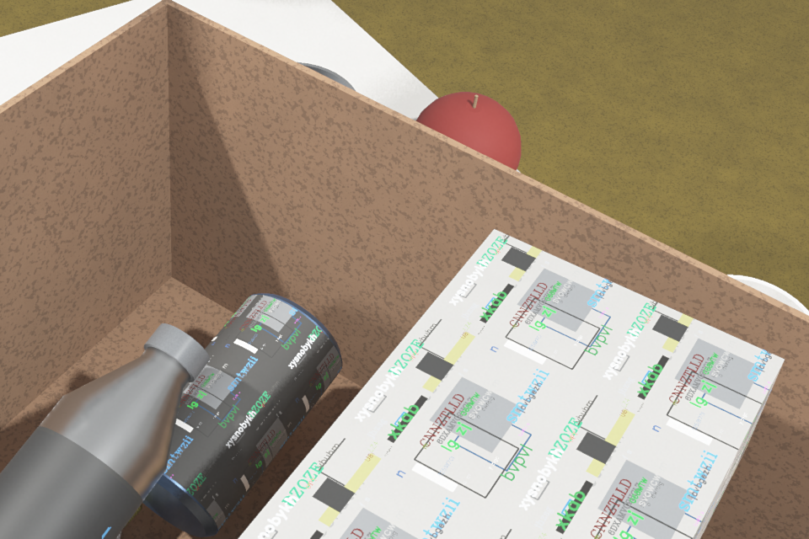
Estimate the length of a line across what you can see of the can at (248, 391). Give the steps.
True span ≈ 13.2 cm
Endpoints: (156, 513), (309, 312)
Span in the image = sqrt((309 - 156)^2 + (513 - 312)^2) = 253 px
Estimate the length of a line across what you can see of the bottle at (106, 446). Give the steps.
True span ≈ 5.8 cm
Endpoints: (56, 405), (154, 485)
Span in the image = sqrt((154 - 56)^2 + (485 - 405)^2) = 127 px
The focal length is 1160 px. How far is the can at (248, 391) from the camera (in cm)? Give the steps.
Depth = focal length * true span / span in the image = 1160 * 13.2 / 253 = 60.5 cm
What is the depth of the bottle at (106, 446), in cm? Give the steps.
Depth = focal length * true span / span in the image = 1160 * 5.8 / 127 = 53.0 cm
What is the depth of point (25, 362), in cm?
67.1
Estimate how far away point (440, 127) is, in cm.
82.5
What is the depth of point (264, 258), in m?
0.713
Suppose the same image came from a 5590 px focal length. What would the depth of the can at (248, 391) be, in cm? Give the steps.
Depth = focal length * true span / span in the image = 5590 * 13.2 / 253 = 291.7 cm
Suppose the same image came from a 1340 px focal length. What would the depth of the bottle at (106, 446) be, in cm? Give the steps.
Depth = focal length * true span / span in the image = 1340 * 5.8 / 127 = 61.2 cm
